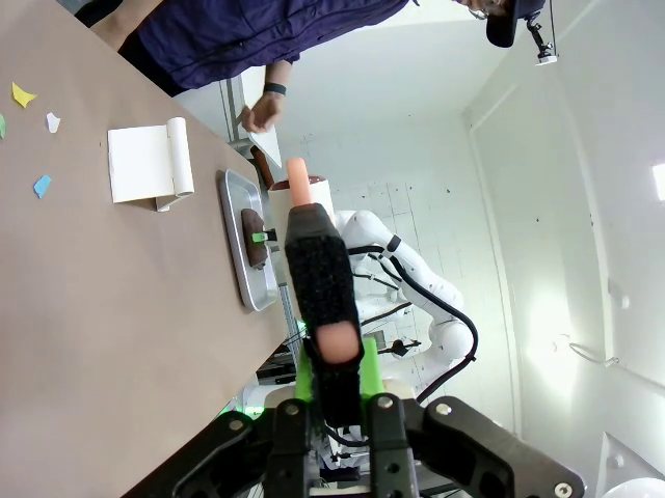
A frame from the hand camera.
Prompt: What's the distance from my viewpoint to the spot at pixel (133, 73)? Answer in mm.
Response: 482 mm

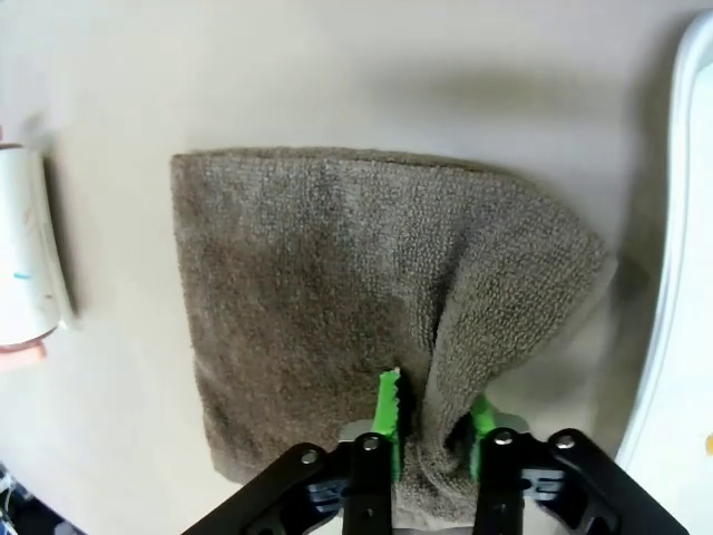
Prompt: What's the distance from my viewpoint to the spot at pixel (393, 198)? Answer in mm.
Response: 127 mm

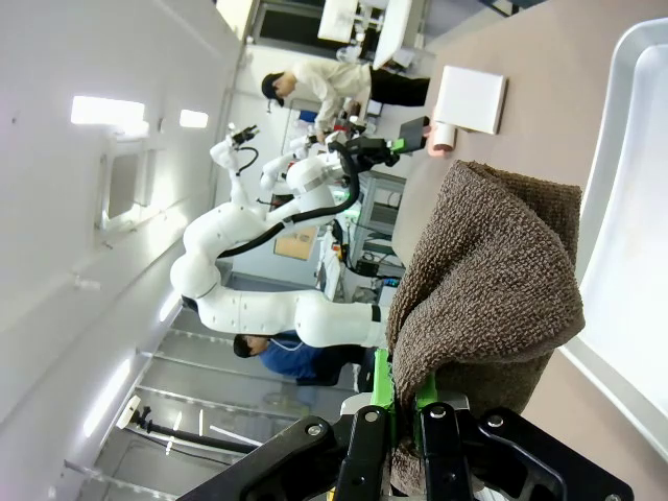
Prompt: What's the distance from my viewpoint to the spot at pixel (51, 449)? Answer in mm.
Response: 1962 mm

